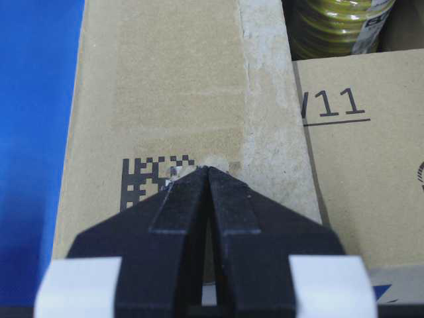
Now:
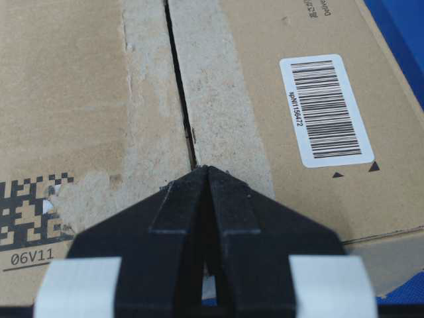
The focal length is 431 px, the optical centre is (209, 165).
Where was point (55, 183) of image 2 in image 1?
[177, 164]
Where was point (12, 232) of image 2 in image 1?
hidden
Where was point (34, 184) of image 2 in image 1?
[156, 163]
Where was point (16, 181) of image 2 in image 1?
[139, 159]
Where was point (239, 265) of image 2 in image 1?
on the gripper
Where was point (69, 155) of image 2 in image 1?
[189, 138]
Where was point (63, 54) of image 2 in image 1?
[180, 37]
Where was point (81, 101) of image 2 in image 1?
[199, 85]
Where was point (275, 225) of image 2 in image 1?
on the gripper
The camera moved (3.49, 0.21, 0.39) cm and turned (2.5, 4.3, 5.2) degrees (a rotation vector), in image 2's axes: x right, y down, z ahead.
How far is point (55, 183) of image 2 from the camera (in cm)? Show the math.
In image 1: (177, 164)
Lens distortion: small
Without the rotation = (177, 164) rotated by (-2.5, -4.3, -5.2) degrees = (145, 187)
Shift in x = 145 − 55 = 90 px
Pixels from centre = 145 − 209 = -64 px
Depth = (focal length × move right − pixels from centre × move ahead) / shift = (431 × 3.49 − (-64) × 0.39) / 90 = (1504.19 − (-24.96)) / 90 = 1529.15 / 90 = 17.0 cm
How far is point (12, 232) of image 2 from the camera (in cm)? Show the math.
In image 1: hidden, so can't triangulate
Estimated depth ≈ 16.0 cm
